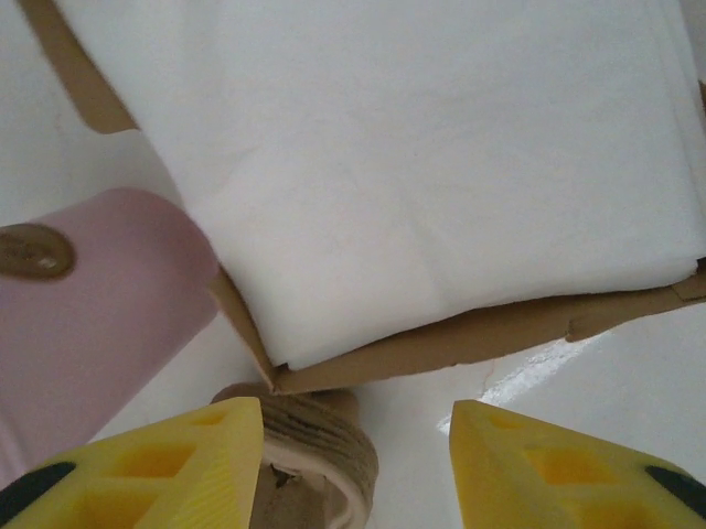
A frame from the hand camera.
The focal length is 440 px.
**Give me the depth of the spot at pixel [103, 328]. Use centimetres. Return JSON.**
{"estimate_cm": 18.2}

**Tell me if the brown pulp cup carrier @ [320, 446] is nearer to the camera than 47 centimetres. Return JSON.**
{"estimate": true}

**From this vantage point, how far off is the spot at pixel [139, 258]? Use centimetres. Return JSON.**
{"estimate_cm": 21.4}

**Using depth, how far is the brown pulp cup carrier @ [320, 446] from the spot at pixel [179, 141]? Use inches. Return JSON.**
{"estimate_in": 6.4}

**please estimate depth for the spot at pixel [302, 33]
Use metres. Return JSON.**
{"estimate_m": 0.166}

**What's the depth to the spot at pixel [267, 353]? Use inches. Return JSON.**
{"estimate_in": 8.9}

